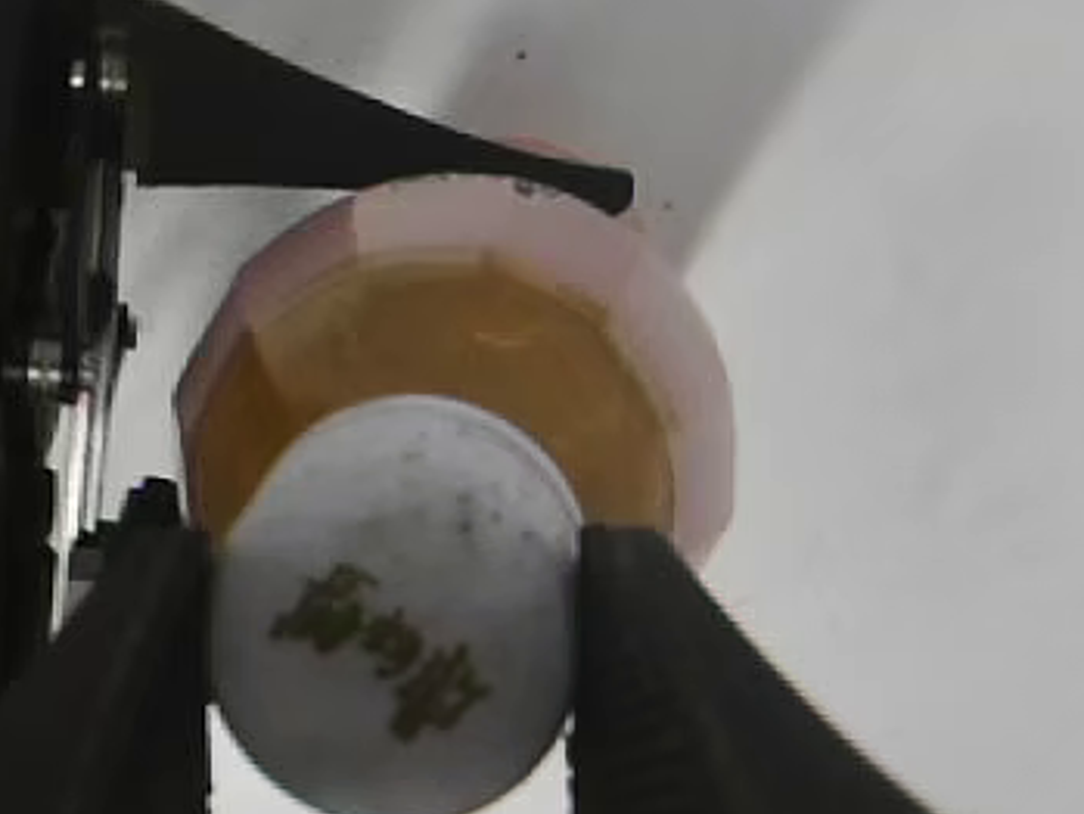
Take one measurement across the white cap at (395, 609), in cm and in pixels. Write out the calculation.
Real size ≈ 2.5 cm
Edge pixels: (216, 601), (570, 618)
Size in pixels = sqrt((570 - 216)^2 + (618 - 601)^2) = 354 px
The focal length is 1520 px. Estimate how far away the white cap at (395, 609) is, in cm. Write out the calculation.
Distance = focal length * real size / size in pixels = 1520 * 2.5 / 354 = 10.7 cm
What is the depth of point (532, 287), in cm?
14.6
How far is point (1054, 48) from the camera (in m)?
0.310
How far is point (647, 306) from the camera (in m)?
0.153
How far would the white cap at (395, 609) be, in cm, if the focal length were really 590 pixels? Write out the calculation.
Distance = focal length * real size / size in pixels = 590 * 2.5 / 354 = 4.2 cm
